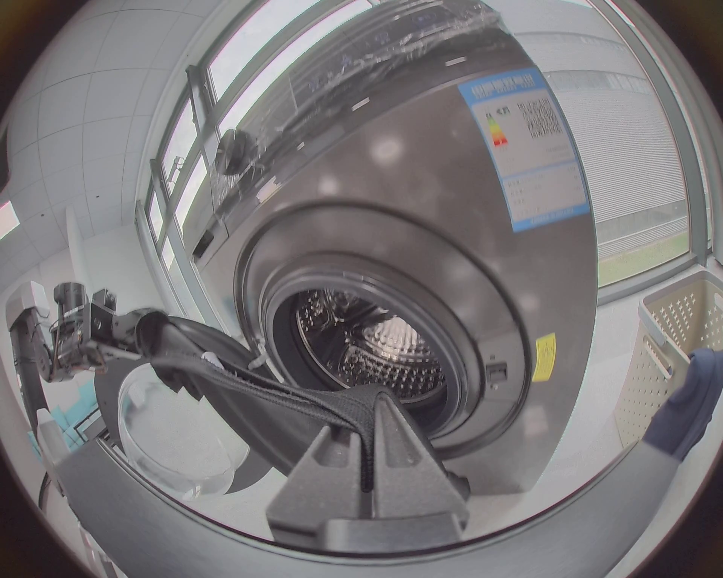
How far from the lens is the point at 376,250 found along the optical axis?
0.173 meters

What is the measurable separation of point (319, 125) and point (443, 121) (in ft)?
0.322

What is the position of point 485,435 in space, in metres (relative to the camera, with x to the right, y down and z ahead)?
(0.172, 0.204, 0.201)

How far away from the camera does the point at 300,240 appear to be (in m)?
0.204

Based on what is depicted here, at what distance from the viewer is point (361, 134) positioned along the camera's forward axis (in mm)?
126

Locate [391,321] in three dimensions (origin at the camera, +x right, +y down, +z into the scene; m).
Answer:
(0.086, 0.094, 0.563)

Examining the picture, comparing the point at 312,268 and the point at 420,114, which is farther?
the point at 312,268

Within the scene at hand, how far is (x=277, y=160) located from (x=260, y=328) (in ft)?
0.902

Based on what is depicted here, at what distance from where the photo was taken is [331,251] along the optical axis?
7.66 inches

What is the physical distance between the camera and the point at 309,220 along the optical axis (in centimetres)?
18.6

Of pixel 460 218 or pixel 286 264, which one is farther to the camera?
pixel 286 264

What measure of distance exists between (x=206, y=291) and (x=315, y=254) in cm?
33.1

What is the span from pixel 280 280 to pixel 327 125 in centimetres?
18.3

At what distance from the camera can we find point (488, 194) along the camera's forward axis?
11.0 cm

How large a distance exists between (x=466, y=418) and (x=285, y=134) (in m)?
0.374

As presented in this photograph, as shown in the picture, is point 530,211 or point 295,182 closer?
point 530,211

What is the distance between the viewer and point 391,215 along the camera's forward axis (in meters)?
0.150

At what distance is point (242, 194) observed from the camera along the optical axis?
7.74 inches

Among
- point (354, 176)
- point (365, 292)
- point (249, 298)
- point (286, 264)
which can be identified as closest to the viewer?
point (354, 176)

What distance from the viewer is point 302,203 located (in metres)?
0.175

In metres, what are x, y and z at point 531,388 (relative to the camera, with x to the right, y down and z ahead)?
(0.173, 0.101, 0.146)

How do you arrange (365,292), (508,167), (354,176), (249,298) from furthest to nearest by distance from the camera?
(249,298) → (365,292) → (354,176) → (508,167)

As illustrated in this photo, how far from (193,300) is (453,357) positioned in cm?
298.0
